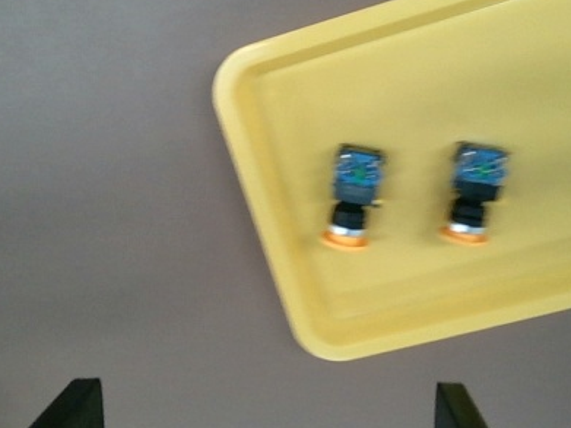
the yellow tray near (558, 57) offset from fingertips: Right: 0.195 meters, up: 0.128 meters, forward: 0.268 meters.
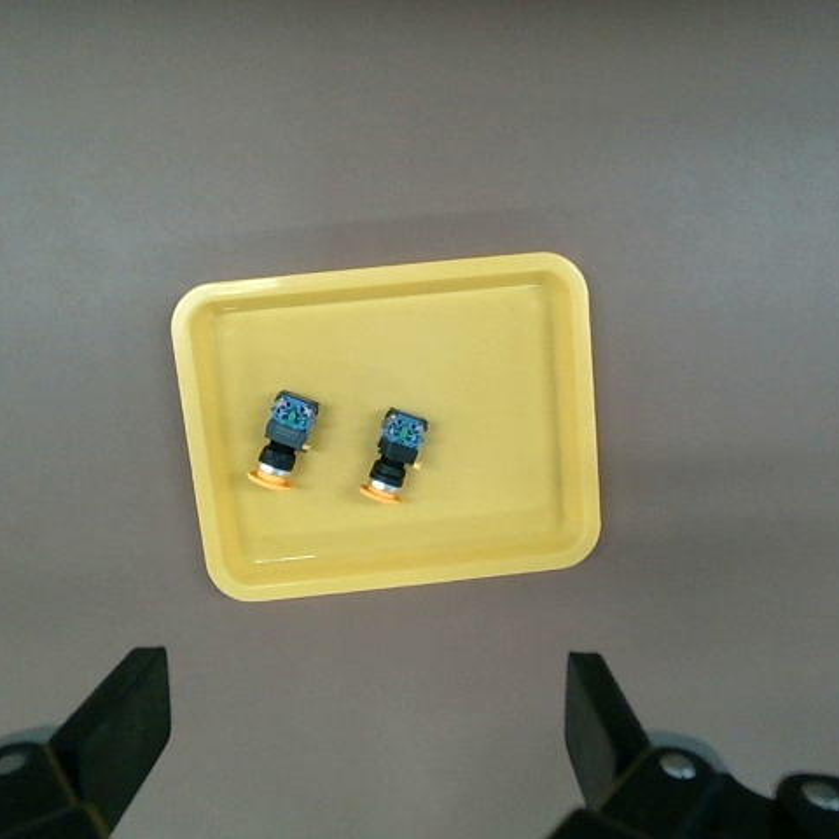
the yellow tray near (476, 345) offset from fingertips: Right: 0.062 meters, up: 0.077 meters, forward: 0.418 meters.
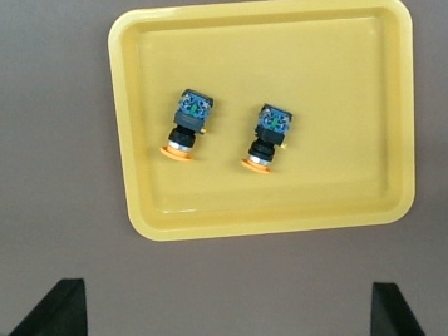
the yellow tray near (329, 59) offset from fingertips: Right: 0.087 meters, up: 0.080 meters, forward: 0.411 meters.
